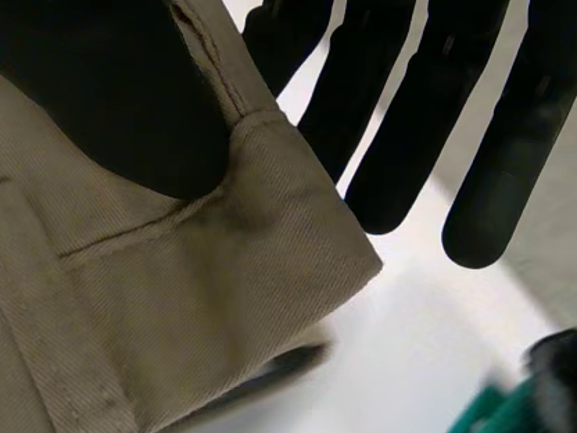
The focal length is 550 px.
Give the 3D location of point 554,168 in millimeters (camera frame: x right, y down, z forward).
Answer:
(266, -48, 541)

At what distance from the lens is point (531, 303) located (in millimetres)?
570

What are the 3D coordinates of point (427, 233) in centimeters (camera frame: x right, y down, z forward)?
(12.5, 1.6, 48.7)

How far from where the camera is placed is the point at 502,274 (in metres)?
0.56

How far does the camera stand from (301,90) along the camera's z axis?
1.724ft

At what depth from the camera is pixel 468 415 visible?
33.6 centimetres

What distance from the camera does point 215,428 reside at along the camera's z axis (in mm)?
218

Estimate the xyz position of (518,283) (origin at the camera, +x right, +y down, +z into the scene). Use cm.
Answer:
(24.8, 7.3, 57.7)

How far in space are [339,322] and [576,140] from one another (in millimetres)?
357

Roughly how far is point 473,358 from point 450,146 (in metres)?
0.27

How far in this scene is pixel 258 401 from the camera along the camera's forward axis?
0.24 meters

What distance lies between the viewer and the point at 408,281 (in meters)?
0.40

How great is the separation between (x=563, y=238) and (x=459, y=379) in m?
0.27

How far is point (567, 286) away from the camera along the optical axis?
21.81 inches

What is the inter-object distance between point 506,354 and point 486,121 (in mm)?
250

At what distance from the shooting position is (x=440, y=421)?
1.034ft
